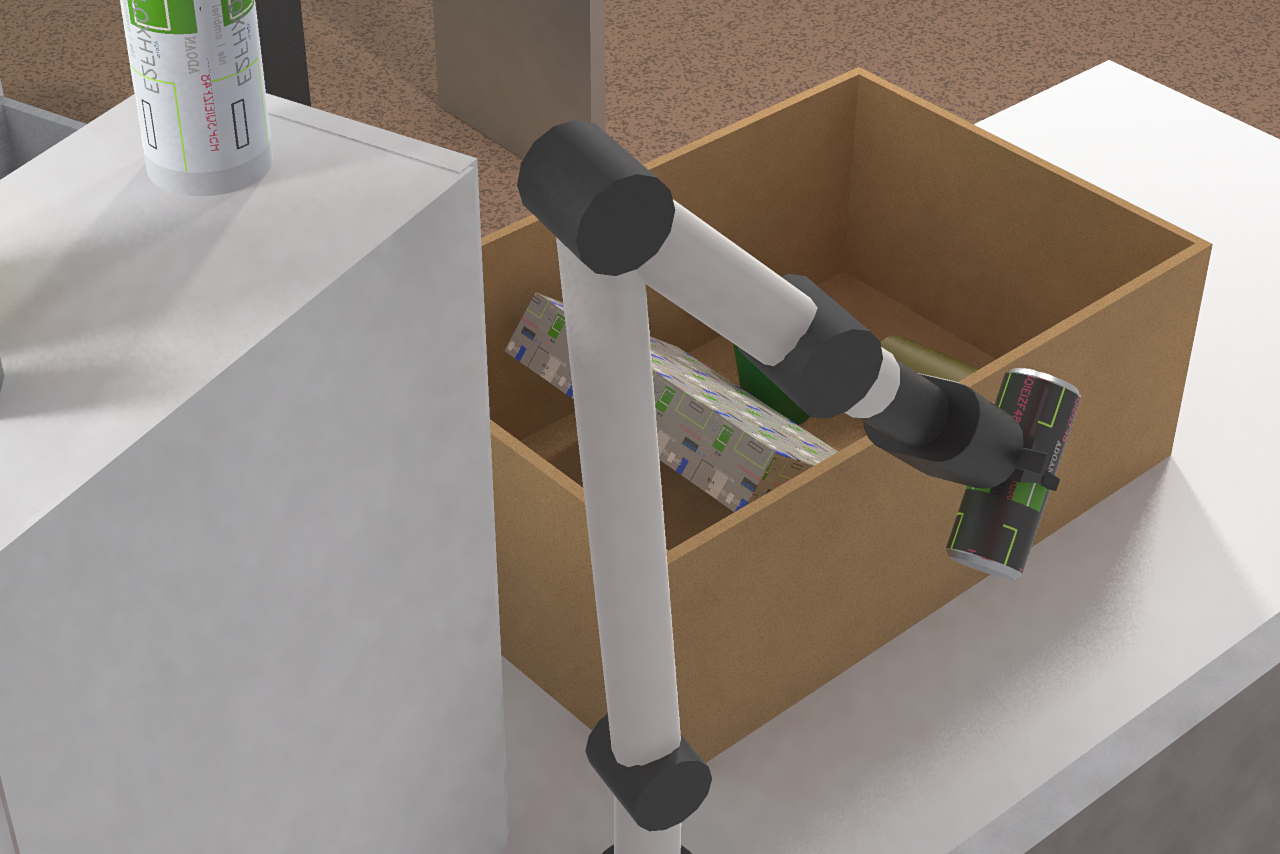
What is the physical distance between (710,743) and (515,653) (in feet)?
0.58

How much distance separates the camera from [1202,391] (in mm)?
1969

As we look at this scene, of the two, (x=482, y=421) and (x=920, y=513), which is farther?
(x=920, y=513)

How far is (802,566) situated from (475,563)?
0.998 ft

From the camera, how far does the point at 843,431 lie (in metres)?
1.92

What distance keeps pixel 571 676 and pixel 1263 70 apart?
3.13m

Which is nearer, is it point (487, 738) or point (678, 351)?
point (487, 738)

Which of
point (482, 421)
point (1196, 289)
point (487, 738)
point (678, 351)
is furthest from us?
point (678, 351)

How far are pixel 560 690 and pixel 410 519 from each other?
41.2cm

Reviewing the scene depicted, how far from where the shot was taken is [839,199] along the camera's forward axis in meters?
2.06

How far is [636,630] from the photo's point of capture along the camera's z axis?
129.4 cm

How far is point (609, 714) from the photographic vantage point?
1365 mm

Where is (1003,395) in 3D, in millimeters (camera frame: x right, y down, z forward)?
(242, -21, 1435)

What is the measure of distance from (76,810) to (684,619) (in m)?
0.54

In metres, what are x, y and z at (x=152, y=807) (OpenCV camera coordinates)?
(-0.251, 0.196, 1.112)

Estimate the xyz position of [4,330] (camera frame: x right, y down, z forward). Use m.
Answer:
(-0.316, -0.048, 1.072)

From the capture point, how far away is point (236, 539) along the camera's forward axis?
1.10 m

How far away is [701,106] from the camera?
13.745 feet

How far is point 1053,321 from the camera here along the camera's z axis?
75.75 inches

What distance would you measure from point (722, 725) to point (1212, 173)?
39.33 inches

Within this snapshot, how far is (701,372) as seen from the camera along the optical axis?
1.85m

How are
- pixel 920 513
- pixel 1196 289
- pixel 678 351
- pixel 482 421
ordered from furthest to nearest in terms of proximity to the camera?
pixel 678 351 → pixel 1196 289 → pixel 920 513 → pixel 482 421

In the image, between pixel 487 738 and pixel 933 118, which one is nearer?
pixel 487 738
